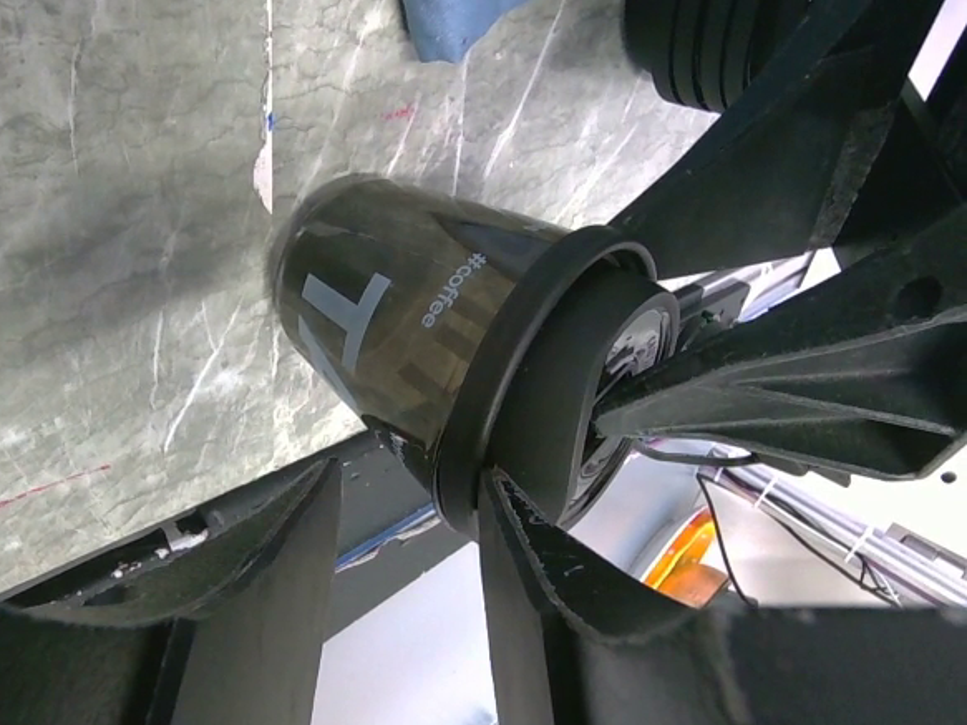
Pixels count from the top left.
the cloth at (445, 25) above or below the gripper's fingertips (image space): above
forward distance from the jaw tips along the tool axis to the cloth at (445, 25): 11.6 cm
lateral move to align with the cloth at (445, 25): right by 0.8 cm
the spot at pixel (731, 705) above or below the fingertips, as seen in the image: below
